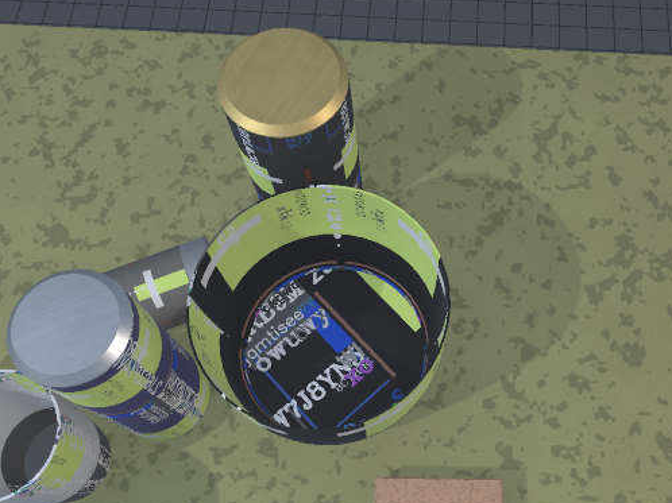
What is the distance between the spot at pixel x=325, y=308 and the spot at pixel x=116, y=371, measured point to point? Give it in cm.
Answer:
15.3 cm
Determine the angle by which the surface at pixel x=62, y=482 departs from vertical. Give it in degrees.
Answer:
5 deg
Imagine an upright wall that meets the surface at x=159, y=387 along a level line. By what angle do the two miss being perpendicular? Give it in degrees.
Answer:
90 deg
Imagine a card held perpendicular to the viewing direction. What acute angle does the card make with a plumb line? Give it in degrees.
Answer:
65 deg
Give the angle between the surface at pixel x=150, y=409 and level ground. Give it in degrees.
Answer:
90 deg
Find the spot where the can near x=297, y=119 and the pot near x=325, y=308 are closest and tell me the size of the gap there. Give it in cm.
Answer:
1.3 cm
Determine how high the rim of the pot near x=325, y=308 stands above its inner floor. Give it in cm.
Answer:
8.4 cm
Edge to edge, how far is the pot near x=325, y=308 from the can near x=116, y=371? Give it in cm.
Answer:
1.3 cm
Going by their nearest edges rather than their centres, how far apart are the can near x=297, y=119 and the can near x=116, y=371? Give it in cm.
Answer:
9.7 cm
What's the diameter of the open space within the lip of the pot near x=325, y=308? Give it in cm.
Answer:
12.5 cm
